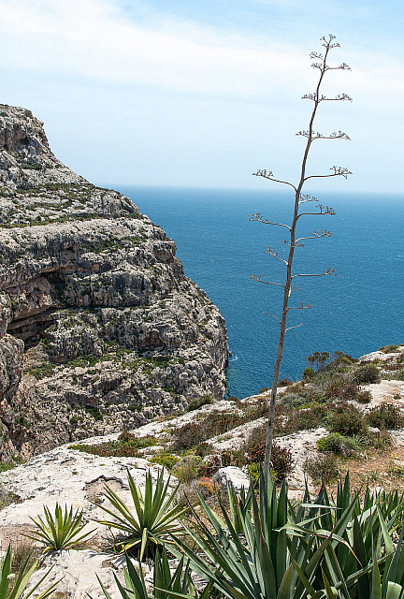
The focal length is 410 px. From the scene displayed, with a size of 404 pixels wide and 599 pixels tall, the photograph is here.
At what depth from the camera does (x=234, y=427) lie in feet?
54.5

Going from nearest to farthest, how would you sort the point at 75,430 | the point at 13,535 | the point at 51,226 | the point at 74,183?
the point at 13,535, the point at 75,430, the point at 51,226, the point at 74,183

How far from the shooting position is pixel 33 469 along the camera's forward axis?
1205 centimetres

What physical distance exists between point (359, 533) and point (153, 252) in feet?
139

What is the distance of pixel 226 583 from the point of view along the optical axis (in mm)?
4000

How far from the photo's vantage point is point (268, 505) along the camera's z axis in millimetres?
5039

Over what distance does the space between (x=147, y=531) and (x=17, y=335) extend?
33.7 metres

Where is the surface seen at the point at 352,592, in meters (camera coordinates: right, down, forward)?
(1.38, 2.69, 3.80)

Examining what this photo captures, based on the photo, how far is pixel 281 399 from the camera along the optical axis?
63.0ft

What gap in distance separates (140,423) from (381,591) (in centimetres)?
3341

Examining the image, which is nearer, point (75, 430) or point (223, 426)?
point (223, 426)

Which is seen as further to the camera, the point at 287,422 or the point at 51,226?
the point at 51,226

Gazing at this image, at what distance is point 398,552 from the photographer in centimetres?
339

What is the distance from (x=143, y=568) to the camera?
5871 millimetres

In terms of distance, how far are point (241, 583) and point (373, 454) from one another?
8429mm

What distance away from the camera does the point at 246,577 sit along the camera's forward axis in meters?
4.20

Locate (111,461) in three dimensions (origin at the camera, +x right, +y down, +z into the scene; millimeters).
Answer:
(-2512, 4516, 11531)

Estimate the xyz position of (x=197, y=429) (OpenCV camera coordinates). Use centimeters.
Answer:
(-17, 516, 1650)

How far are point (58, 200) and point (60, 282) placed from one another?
34.0ft

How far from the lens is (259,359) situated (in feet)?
185

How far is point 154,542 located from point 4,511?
4394mm

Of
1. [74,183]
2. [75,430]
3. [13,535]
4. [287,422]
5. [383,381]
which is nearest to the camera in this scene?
[13,535]

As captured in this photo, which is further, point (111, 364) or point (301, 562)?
point (111, 364)
